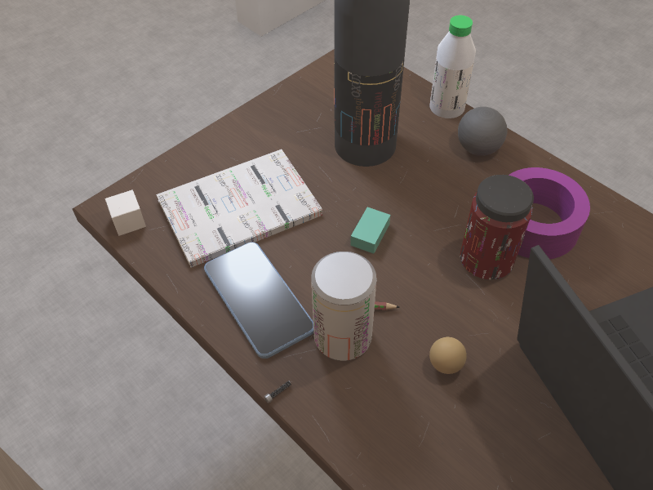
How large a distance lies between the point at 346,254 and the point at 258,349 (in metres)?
0.157

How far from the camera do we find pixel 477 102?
82.83 inches

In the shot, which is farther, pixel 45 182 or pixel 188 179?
pixel 45 182

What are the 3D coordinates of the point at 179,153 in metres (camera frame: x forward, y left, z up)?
(0.968, 0.209, 0.131)

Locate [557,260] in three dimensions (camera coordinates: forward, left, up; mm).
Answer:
(845, -286, -19)

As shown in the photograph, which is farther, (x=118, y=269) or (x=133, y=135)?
(x=133, y=135)

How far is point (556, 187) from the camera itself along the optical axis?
34.12 inches

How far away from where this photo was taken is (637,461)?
58.7cm

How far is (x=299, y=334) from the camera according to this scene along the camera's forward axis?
2.540 ft

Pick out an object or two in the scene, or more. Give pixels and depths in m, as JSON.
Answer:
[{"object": "jar", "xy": [496, 226], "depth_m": 0.745}, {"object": "ball", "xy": [482, 131], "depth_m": 0.908}]

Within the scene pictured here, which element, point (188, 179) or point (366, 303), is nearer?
point (366, 303)

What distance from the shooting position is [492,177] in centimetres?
76.4

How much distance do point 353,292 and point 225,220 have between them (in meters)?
0.267

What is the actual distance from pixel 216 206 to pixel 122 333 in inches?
32.97

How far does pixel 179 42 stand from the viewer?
7.572 ft

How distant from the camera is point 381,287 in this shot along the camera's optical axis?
82.3cm

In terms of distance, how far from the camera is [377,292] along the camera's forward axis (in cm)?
81.8

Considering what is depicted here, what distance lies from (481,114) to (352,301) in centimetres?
38.3
